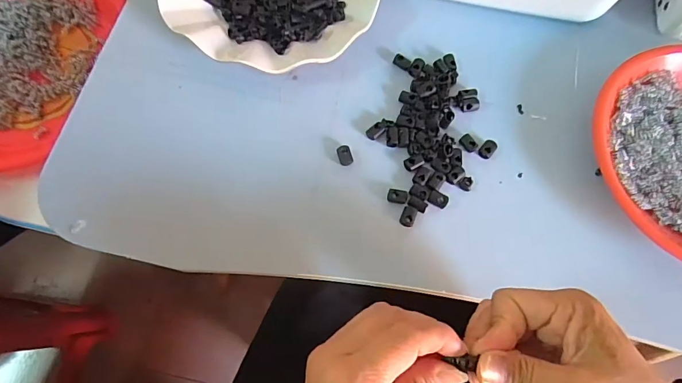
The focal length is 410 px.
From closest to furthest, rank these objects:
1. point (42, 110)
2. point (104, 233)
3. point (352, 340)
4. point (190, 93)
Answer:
point (352, 340)
point (104, 233)
point (190, 93)
point (42, 110)

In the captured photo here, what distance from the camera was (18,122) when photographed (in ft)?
1.270

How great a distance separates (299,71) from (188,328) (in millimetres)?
751

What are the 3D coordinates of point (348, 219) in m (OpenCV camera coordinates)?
(0.006, 0.022, 0.320)

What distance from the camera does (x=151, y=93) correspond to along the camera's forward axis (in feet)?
1.088

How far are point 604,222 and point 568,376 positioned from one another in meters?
0.161

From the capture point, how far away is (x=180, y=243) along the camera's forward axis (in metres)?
0.305

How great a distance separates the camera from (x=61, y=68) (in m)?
0.406

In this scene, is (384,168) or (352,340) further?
(384,168)

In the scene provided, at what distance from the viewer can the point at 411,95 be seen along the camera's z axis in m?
0.347

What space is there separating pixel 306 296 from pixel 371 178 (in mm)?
236

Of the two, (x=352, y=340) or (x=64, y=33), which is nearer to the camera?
(x=352, y=340)

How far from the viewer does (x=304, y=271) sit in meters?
0.305

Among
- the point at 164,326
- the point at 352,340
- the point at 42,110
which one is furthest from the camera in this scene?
the point at 164,326

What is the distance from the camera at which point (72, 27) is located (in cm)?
42.0

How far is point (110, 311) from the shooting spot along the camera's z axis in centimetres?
86.5

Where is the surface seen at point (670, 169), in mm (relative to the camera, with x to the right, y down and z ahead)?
(267, -17, 334)

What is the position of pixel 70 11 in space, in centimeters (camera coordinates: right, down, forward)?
(-27.7, -18.5, 42.2)

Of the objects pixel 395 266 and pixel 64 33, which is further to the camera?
pixel 64 33

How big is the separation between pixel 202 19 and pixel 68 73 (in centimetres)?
16.6

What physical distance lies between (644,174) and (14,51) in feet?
1.887

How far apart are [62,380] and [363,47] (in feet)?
2.756

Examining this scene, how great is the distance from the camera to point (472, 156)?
13.34 inches
